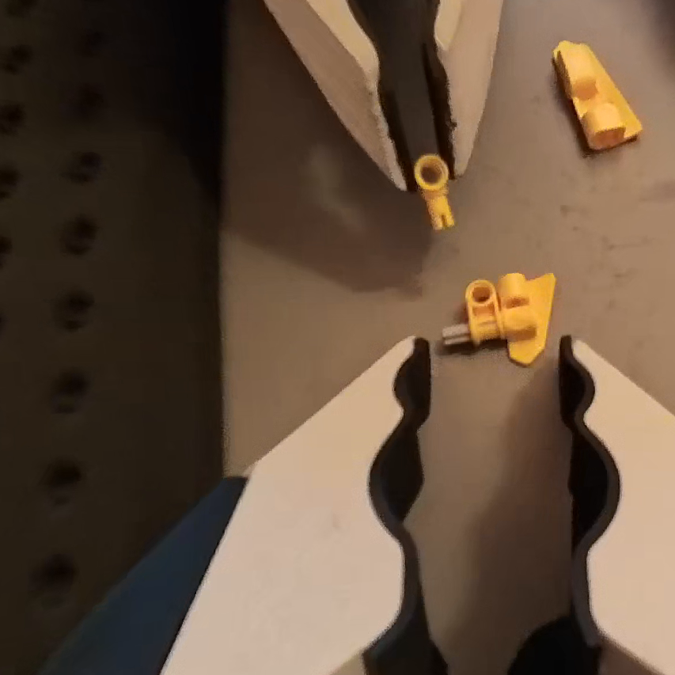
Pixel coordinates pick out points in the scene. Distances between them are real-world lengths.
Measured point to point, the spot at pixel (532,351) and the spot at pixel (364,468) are 2.9 in apart.
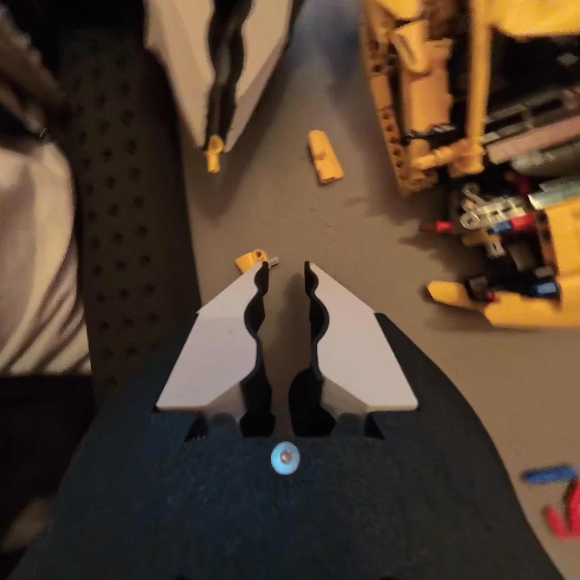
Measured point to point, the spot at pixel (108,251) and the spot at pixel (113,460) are 7.1 in apart.
